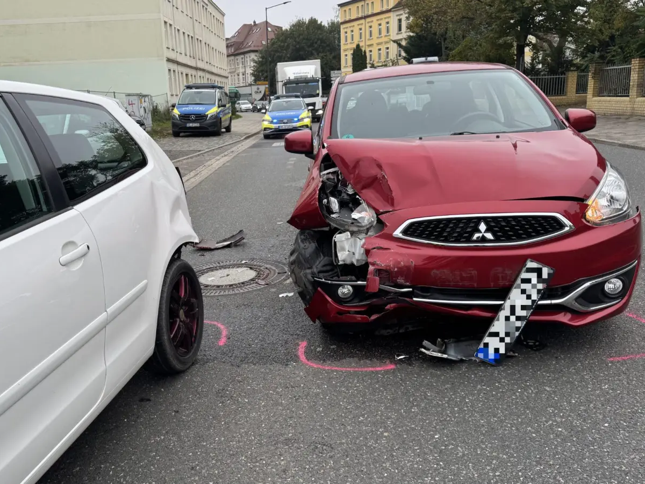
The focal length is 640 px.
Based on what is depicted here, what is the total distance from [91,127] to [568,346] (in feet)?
9.39

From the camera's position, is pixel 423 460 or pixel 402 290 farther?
pixel 402 290

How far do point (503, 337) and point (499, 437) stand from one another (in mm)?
669

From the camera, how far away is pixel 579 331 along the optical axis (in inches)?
155

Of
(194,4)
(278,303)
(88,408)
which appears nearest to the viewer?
(88,408)

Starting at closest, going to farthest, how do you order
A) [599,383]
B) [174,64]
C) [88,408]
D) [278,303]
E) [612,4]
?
[88,408] < [599,383] < [278,303] < [612,4] < [174,64]

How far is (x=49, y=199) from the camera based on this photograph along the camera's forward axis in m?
2.41

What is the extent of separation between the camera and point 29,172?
2378 millimetres

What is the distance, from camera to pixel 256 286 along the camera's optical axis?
5167mm

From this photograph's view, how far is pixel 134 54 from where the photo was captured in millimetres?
45158

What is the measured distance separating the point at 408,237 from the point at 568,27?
118 ft

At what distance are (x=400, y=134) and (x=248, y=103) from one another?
69.8 meters

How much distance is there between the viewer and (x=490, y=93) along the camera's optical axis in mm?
5012

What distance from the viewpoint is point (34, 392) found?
2007mm

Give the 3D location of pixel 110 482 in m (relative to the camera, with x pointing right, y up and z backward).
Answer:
(-0.85, -0.97, -2.51)

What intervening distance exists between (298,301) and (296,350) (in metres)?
0.91

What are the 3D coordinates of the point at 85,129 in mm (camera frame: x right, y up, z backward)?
(-1148, 544, -3020)

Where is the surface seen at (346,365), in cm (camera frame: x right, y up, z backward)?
(13, -69, -355)

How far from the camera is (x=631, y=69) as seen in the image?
26964mm

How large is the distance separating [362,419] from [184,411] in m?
0.87

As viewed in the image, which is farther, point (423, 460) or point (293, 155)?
point (293, 155)

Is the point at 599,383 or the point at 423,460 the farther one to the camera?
the point at 599,383

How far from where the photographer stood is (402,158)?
145 inches
